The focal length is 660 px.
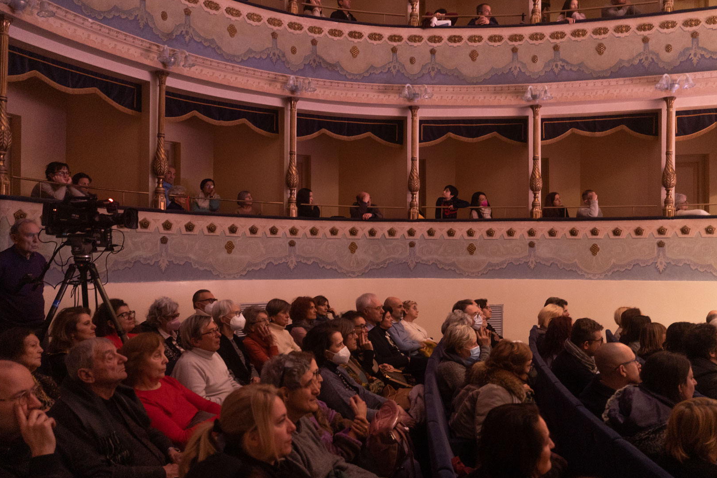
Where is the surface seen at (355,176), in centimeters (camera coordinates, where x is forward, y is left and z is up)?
(1176, 4, 112)

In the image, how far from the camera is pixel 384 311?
6.28m

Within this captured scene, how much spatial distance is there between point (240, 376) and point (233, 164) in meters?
6.61

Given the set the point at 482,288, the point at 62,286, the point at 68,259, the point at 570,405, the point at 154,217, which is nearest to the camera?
the point at 570,405

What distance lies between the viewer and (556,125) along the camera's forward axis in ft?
33.6

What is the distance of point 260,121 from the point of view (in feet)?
32.4

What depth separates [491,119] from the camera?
34.2ft

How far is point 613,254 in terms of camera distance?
9.23 meters

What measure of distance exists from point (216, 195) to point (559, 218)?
5.00m

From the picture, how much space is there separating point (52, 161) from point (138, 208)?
6.73 ft

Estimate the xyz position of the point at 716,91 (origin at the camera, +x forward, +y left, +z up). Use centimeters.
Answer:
(933, -521, 214)

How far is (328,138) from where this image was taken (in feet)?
39.1

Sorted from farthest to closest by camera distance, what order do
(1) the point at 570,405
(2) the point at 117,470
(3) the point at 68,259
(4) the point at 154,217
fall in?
(4) the point at 154,217
(3) the point at 68,259
(1) the point at 570,405
(2) the point at 117,470

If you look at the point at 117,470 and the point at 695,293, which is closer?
the point at 117,470

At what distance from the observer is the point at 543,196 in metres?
12.0

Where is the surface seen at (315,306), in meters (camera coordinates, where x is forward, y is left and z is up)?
(6.20, 0.40, -0.64)

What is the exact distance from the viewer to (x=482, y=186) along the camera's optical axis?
11.7 meters

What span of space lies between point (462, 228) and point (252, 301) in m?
3.32

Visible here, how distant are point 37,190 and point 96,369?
4942 millimetres

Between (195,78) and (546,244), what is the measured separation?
5.43 metres

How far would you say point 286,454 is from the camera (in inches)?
79.6

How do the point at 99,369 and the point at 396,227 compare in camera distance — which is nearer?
the point at 99,369

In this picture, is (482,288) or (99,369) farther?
(482,288)
